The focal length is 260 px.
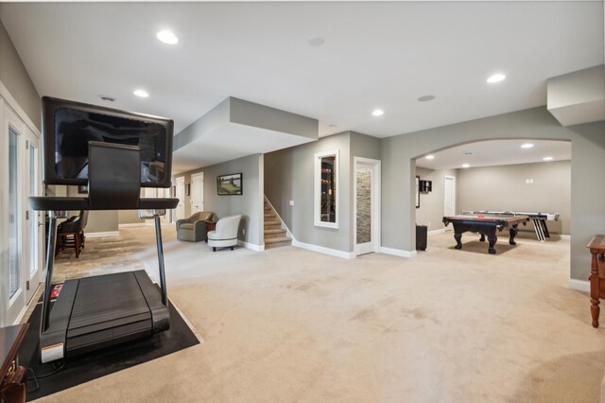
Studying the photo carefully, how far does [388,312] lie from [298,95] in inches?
112

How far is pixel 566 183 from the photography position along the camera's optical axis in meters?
8.10

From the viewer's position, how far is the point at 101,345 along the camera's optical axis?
79.2 inches

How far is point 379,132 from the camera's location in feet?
17.9

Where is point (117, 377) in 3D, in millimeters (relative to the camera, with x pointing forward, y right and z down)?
(1822, -1273, 1215)

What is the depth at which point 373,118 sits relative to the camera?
451 cm

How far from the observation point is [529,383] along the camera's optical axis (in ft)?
5.80

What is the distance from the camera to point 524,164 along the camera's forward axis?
892 cm

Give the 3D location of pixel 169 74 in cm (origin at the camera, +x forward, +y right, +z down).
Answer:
(293, -147, -141)

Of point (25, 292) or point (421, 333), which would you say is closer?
point (421, 333)

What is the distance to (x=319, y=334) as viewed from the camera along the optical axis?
2389mm

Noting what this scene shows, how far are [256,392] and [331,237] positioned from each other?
13.4 ft

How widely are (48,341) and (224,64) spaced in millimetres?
2713

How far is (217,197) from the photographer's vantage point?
7.97 metres

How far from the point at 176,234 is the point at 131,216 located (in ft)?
13.2

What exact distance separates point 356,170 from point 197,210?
6415 millimetres

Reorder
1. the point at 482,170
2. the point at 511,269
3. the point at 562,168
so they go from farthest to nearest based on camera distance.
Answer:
the point at 482,170
the point at 562,168
the point at 511,269

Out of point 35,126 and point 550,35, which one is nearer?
point 550,35

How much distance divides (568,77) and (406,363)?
340 cm

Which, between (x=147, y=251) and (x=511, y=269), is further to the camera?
(x=147, y=251)

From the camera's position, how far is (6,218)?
2277 mm

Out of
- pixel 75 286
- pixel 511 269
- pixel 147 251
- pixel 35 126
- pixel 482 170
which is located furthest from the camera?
pixel 482 170

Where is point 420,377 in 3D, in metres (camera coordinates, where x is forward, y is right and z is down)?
(1.82, 0.81, 1.22)
